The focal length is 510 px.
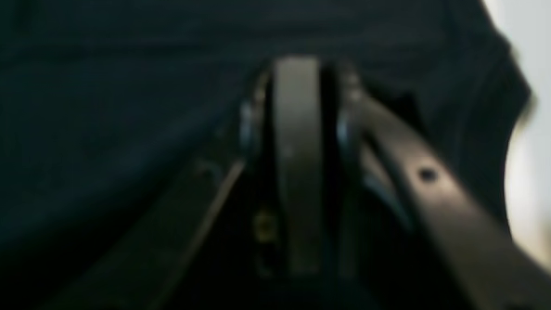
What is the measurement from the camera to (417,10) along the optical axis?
0.841 feet

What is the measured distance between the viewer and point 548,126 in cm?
23.8

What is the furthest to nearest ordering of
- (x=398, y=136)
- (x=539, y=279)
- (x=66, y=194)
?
(x=66, y=194), (x=398, y=136), (x=539, y=279)

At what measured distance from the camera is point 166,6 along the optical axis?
0.833 feet

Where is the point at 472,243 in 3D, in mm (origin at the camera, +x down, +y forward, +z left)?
(12, 66, -26)

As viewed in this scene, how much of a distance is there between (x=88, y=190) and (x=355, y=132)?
0.161 metres

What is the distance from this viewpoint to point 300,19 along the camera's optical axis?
0.834ft

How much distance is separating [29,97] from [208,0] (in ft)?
0.308

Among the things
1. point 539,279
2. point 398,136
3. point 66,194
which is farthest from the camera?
point 66,194

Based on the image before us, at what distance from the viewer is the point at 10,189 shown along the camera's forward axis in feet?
0.729

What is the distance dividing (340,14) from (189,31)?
76mm

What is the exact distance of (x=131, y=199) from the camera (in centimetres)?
22.2

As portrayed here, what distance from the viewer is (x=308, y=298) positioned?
0.210 meters

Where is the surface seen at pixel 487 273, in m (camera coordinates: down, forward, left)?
(0.015, 0.061, -0.026)

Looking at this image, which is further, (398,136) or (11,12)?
(11,12)

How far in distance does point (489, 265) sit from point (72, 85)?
217mm

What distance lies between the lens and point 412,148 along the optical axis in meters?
0.087

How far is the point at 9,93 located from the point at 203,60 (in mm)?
86

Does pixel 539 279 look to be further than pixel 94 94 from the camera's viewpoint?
No

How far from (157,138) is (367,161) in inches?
6.26

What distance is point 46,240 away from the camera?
21.6 centimetres

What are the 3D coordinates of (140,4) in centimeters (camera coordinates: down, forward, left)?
(-7.4, 25.4, 6.5)

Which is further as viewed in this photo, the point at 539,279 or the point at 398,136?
the point at 398,136
